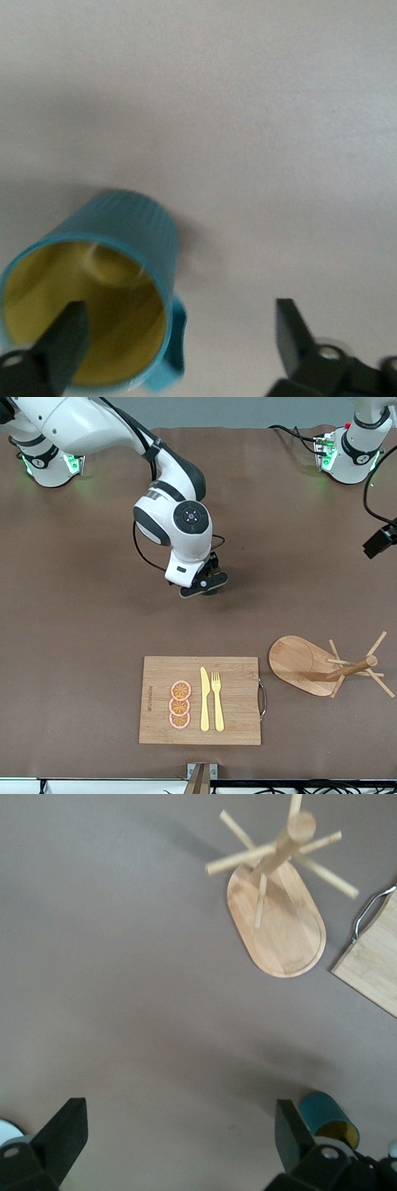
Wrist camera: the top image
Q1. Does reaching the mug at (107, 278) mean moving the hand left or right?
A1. Horizontally, the mug at (107, 278) is offset from the gripper to the left.

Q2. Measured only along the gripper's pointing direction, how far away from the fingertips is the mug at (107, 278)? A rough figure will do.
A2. Ignoring sideways offset, the mug at (107, 278) is ahead of the fingertips along the approach axis by 8 centimeters.

